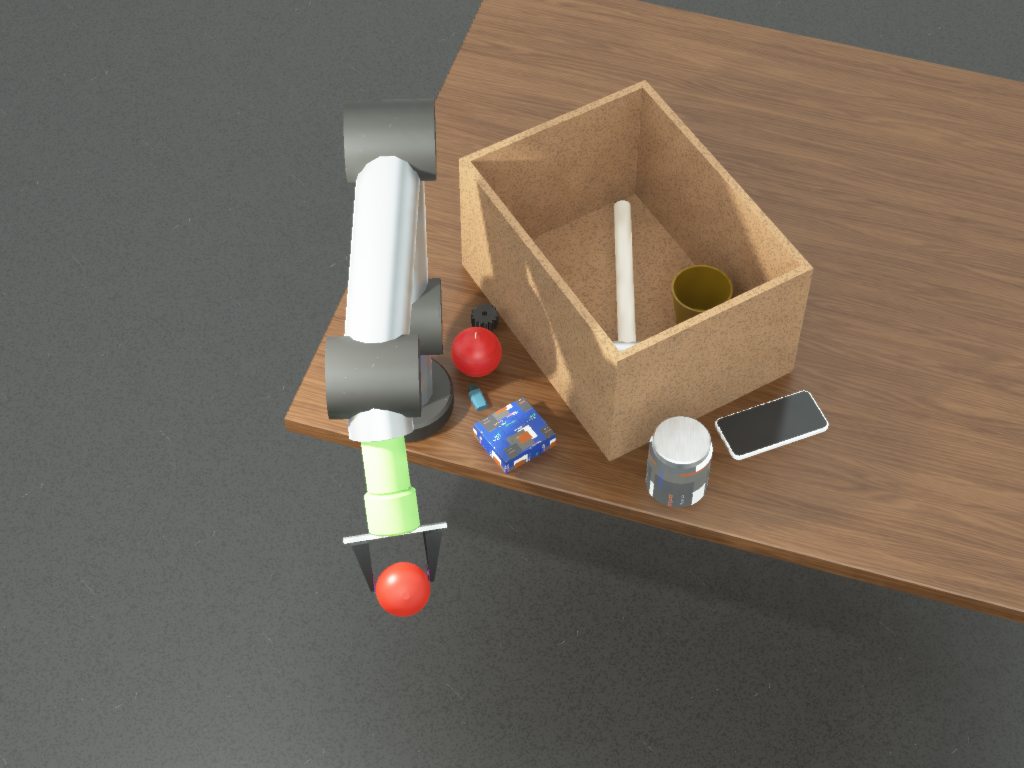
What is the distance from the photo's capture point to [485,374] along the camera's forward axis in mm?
2590

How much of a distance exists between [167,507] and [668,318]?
1.039 meters

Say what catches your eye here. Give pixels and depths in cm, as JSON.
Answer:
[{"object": "box", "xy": [514, 435], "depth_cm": 252.0}, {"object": "gear", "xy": [484, 317], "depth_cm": 265.1}]

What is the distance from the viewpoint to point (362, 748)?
2.976 m

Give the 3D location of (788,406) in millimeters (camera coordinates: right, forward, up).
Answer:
(376, 2574, -31)

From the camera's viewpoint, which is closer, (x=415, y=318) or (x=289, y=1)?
(x=415, y=318)

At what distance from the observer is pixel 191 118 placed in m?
3.801

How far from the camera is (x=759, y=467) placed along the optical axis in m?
2.524

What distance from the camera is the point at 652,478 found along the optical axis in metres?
2.460

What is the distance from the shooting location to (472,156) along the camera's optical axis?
2562mm

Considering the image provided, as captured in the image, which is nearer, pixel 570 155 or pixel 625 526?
pixel 570 155

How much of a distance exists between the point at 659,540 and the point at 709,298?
670mm

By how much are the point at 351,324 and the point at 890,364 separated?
0.816 meters

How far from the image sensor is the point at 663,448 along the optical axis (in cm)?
241.5

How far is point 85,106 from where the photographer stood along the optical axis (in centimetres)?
382.0

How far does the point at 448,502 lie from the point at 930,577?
1052mm

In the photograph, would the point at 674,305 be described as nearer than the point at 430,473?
Yes

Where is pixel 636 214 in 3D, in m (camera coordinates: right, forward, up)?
(0.184, 2.789, 0.250)
